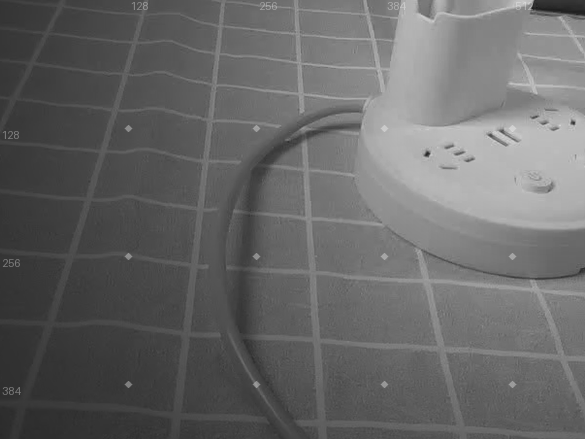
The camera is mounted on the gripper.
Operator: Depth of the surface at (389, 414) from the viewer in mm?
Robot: about 303 millimeters
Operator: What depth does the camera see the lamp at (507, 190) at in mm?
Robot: about 372 millimeters
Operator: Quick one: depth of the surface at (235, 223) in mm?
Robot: about 386 millimeters
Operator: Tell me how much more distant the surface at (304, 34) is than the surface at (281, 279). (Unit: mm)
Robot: about 202 millimeters
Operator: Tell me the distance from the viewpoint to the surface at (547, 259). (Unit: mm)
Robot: about 370 millimeters
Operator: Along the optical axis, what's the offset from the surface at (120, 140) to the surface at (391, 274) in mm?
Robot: about -64 millimeters
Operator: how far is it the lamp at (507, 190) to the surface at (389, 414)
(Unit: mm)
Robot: about 121 millimeters
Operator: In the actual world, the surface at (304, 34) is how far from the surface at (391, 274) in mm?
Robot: about 242 millimeters
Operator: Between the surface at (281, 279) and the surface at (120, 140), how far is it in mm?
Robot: about 124 millimeters
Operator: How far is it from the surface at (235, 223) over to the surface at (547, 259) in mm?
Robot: about 136 millimeters
